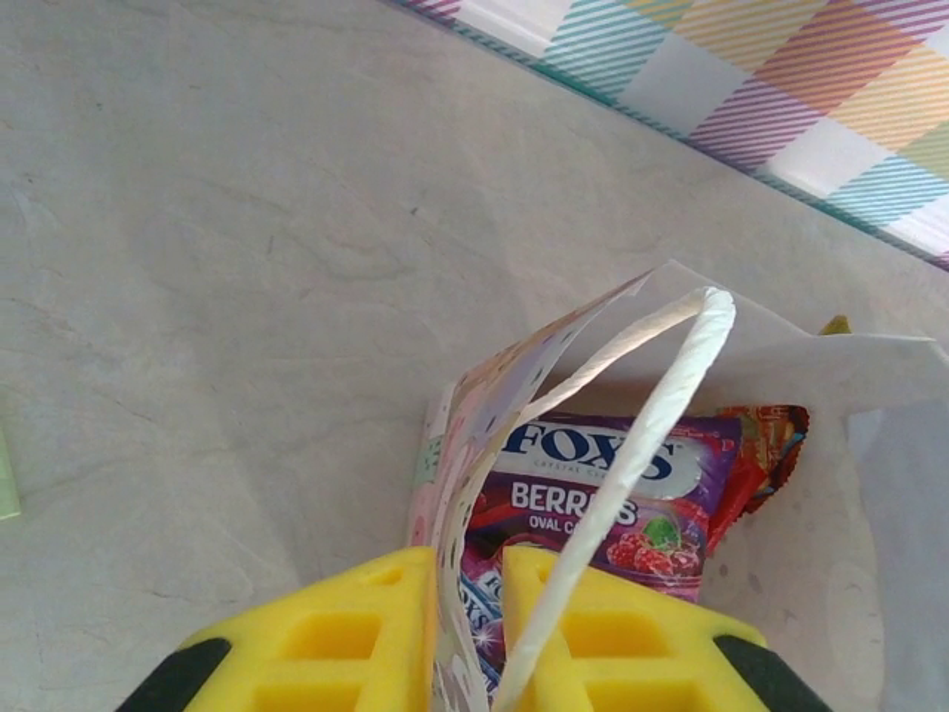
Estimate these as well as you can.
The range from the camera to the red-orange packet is 0.268 m.
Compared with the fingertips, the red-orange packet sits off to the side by 0.142 m right.
